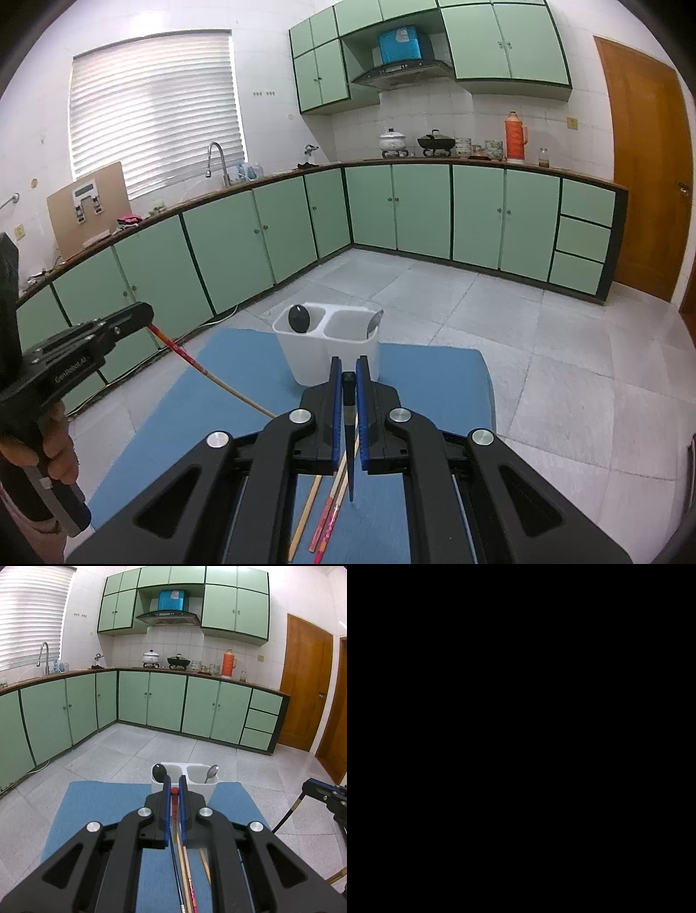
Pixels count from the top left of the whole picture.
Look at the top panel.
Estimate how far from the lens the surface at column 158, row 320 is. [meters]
1.235
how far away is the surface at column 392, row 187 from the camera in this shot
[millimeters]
1851
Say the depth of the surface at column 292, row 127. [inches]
83.3
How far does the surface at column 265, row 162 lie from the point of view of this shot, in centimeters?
203.9
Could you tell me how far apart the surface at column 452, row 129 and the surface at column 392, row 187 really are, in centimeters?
78.2
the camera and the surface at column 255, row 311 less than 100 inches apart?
yep
